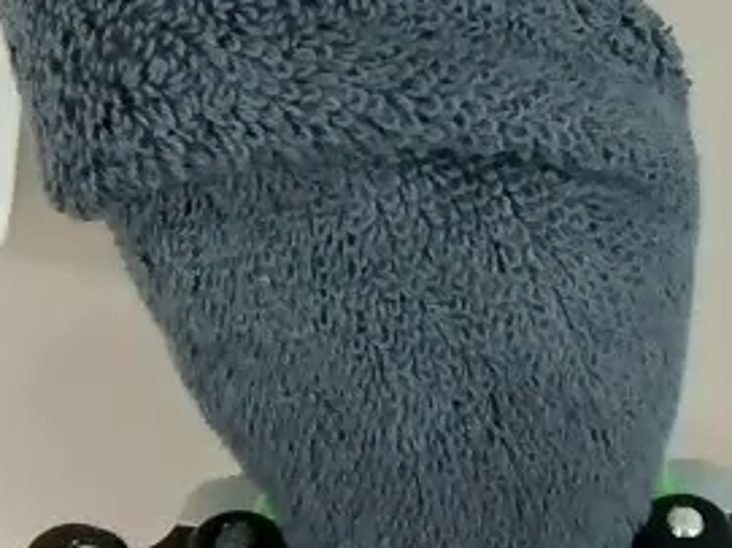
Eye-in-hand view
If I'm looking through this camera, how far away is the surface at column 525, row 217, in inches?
3.6in
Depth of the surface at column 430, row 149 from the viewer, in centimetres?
9.0cm
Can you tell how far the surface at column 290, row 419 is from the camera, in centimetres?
9.9cm
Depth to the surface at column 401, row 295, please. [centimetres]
9.3cm
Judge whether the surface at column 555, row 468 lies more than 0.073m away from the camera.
yes
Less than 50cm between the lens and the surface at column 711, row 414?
yes
